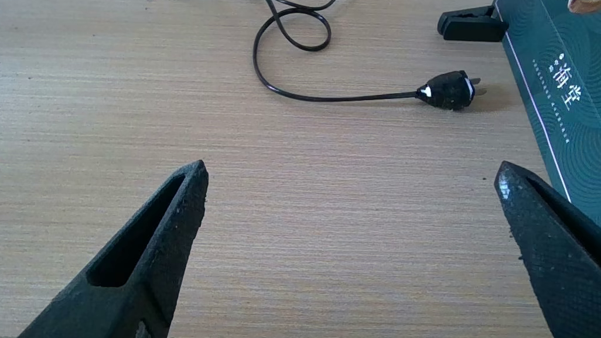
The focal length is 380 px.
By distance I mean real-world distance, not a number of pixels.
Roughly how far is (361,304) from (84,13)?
408mm

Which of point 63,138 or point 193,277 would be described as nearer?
point 193,277

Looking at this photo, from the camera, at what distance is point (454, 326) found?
0.802ft

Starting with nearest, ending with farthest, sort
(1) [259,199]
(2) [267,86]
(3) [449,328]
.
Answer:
1. (3) [449,328]
2. (1) [259,199]
3. (2) [267,86]

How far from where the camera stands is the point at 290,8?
41.7 centimetres

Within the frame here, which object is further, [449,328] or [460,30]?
[460,30]

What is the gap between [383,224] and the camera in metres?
0.287

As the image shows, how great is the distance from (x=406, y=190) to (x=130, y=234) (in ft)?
0.825

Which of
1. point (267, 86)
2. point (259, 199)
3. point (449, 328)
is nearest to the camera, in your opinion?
point (449, 328)

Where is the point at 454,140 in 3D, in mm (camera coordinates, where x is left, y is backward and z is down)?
(-139, -333, -26)

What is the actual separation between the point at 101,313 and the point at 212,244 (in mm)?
217

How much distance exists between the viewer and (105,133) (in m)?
0.331

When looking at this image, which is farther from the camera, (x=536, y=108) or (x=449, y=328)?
(x=536, y=108)

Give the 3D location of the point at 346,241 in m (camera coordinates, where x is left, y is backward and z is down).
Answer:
(-0.035, -0.280, 0.054)

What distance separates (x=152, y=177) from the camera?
12.12 inches

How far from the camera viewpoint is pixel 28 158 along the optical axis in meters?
0.318

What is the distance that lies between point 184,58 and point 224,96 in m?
0.066

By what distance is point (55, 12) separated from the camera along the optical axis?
41.8 centimetres

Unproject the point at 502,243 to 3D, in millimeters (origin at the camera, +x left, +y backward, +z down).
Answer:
(-155, -277, 57)

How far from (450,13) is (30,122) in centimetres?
41.4

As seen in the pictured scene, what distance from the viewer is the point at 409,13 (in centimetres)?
42.5

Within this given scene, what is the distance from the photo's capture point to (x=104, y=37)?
0.397 m

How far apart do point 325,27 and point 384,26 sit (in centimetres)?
6.5
